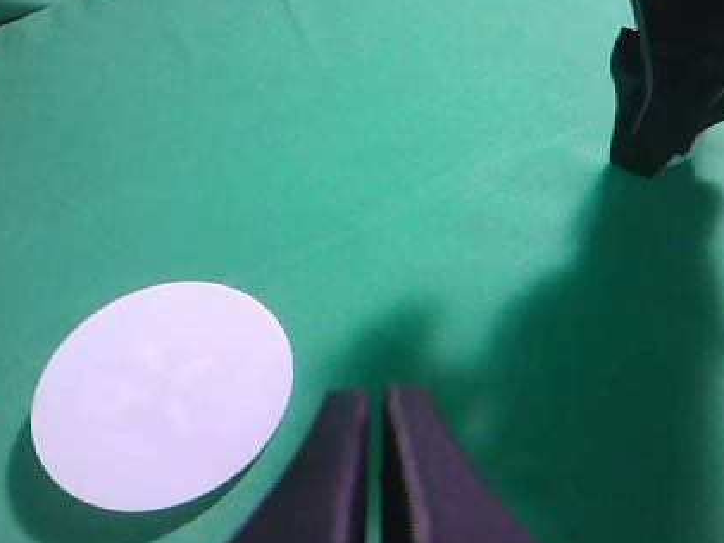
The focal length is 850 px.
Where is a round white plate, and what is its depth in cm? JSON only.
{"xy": [161, 393], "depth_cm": 38.3}
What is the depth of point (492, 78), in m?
0.481
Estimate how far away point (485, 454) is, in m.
0.335
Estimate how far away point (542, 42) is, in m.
0.490
